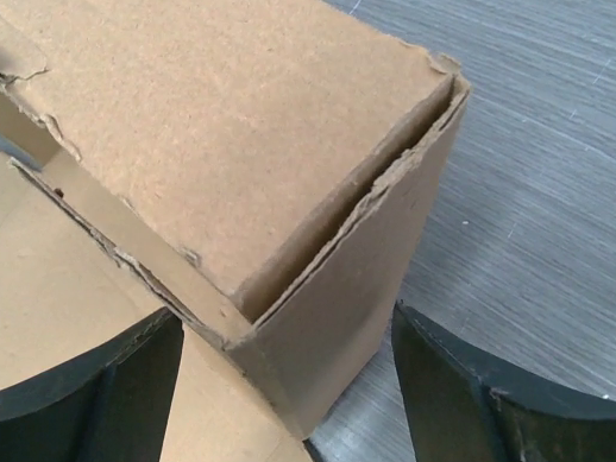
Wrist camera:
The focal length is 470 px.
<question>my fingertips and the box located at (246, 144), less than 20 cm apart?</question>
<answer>Yes</answer>
